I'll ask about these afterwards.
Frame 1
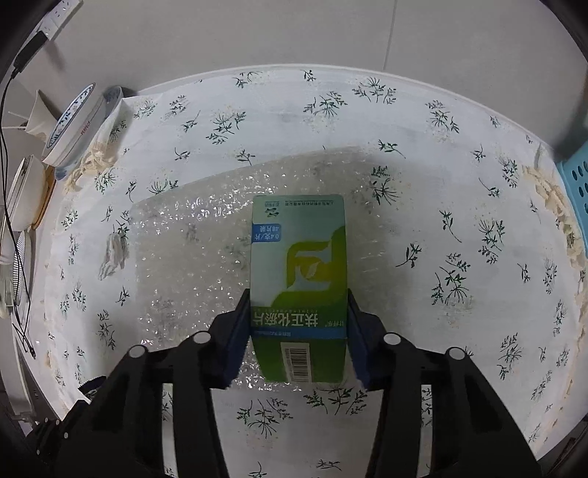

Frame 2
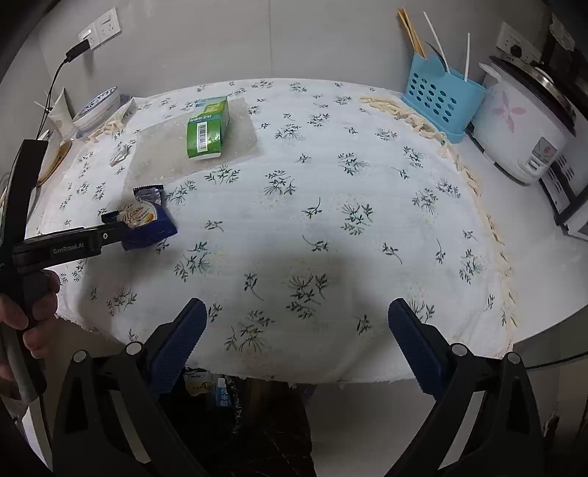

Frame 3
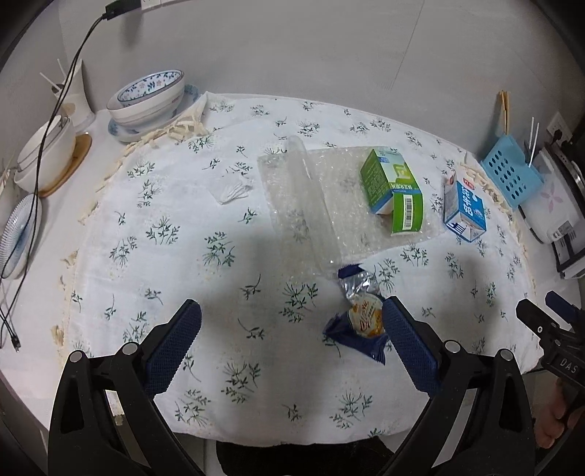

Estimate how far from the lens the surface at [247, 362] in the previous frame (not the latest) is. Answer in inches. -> 6.7 in
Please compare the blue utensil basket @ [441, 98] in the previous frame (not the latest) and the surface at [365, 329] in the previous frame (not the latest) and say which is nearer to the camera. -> the surface at [365, 329] in the previous frame (not the latest)
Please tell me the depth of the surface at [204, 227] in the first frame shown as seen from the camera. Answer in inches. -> 7.0 in
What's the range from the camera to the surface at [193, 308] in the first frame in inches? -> 6.4 in
